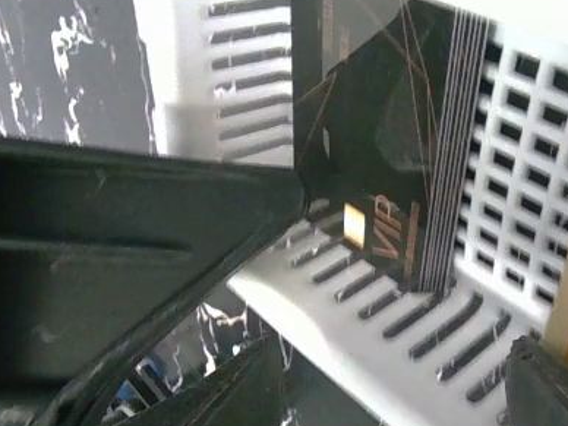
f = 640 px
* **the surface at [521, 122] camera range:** 13.4 cm
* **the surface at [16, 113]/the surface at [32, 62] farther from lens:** the surface at [16, 113]
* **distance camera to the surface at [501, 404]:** 13.6 cm
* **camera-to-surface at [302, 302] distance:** 16.9 cm
